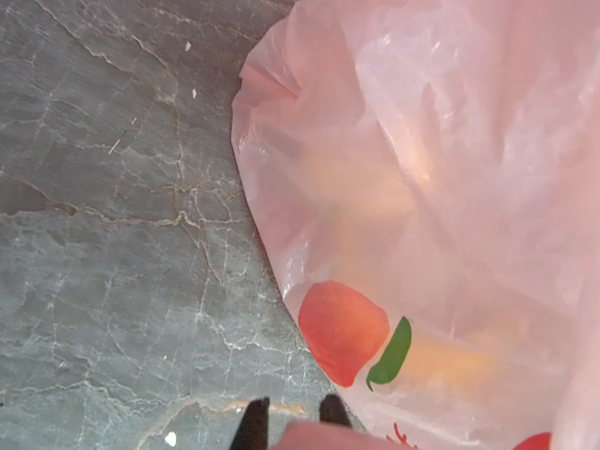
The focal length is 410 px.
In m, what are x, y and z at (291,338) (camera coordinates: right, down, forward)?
(-0.006, 0.065, 0.265)

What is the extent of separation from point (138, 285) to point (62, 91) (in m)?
0.106

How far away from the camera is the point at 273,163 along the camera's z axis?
0.249 metres

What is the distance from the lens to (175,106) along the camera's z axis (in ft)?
0.800

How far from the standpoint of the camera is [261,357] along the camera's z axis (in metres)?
0.254

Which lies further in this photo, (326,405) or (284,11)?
(284,11)

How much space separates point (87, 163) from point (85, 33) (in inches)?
2.81

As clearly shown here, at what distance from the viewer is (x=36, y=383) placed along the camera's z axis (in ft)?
0.651

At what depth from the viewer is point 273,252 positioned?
0.258 m

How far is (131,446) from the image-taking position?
216mm

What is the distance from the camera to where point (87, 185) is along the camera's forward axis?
0.711ft

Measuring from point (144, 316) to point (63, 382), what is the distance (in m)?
0.045

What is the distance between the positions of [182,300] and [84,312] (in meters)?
0.049

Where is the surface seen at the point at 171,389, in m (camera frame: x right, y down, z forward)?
(-0.069, 0.081, 0.227)

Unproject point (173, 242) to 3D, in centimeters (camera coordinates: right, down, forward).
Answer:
(-7.2, 0.8, 23.5)

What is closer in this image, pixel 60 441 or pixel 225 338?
pixel 60 441

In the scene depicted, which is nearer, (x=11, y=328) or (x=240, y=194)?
(x=11, y=328)

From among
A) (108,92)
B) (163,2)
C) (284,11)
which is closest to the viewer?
(108,92)

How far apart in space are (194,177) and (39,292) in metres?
0.096

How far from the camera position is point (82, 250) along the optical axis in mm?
213

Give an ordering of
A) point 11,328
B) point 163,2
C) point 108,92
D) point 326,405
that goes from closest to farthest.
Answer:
1. point 326,405
2. point 11,328
3. point 108,92
4. point 163,2

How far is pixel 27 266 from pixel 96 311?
3.8 centimetres

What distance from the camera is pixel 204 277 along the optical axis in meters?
0.242
